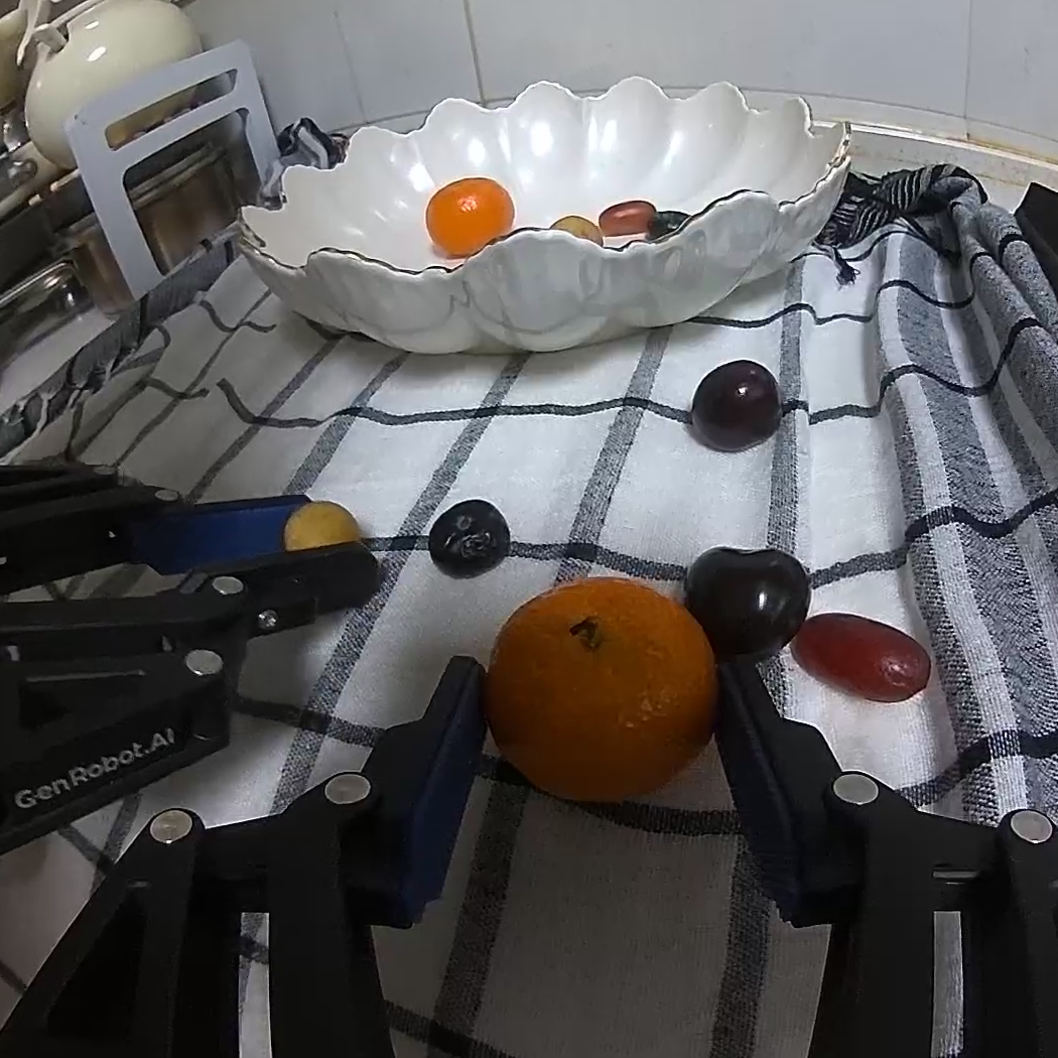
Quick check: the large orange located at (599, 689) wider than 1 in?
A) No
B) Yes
B)
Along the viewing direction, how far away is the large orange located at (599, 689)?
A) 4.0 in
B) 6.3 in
A)
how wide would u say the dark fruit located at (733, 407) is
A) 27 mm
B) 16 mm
A)
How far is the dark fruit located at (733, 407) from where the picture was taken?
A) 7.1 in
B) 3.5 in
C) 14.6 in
A)
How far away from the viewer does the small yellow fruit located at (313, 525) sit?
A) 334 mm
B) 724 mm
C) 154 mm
C)
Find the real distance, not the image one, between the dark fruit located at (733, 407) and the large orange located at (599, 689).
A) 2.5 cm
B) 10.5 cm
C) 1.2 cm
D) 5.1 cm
B)
